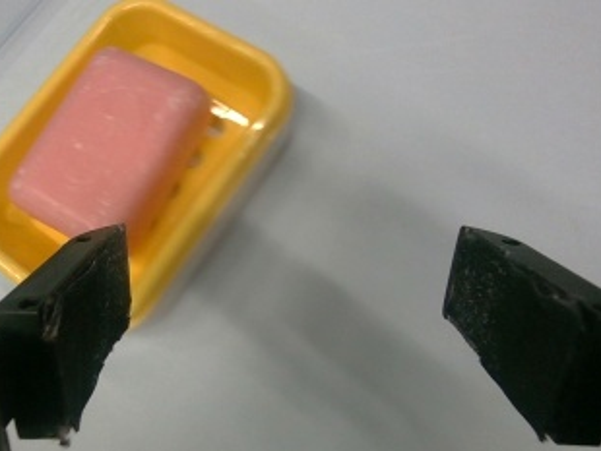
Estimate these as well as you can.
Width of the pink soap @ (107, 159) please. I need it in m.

About 0.055 m.

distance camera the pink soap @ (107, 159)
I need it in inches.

About 6.2 in.

